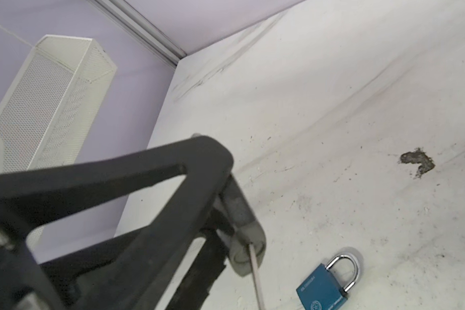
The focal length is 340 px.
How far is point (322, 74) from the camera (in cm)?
43.2
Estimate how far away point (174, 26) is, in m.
0.713
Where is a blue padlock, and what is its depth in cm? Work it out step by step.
Pixel: (322, 295)
Edges: (306, 309), (356, 259)
Size in pixels = √((356 - 306)² + (309 - 259)²) = 71 px
True size ≈ 6.1 cm
Depth = focal length × true size / size in pixels = 340 × 6.1 / 71 = 29.2 cm
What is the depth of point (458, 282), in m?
0.247
